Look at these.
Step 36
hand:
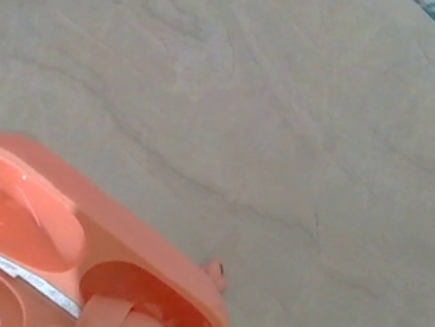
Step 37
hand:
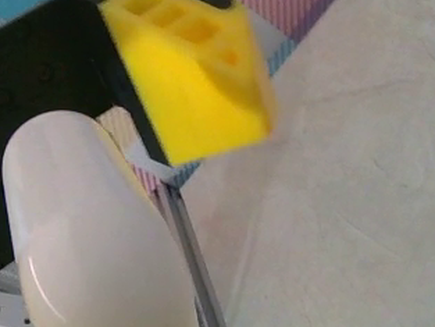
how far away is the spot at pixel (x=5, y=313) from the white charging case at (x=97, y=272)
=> 44 cm
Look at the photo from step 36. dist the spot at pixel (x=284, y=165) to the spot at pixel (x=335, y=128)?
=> 6 cm
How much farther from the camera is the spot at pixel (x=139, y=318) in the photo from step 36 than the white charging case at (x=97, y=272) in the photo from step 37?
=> 3 cm
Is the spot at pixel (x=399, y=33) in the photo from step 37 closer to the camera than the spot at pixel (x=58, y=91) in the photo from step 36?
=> No
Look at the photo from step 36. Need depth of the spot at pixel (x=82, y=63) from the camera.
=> 45 cm
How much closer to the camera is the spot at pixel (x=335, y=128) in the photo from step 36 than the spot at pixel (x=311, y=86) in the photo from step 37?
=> 13 cm
